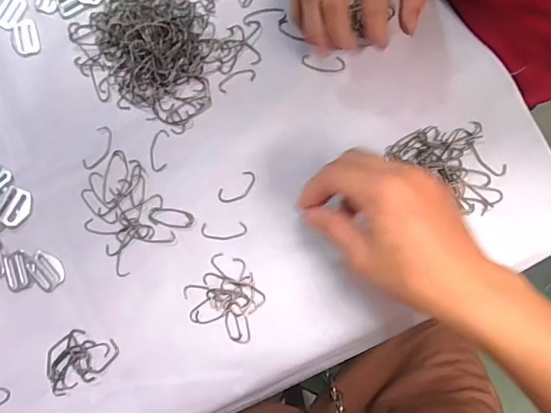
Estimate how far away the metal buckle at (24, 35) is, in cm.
37.7
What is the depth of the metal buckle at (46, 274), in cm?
34.2
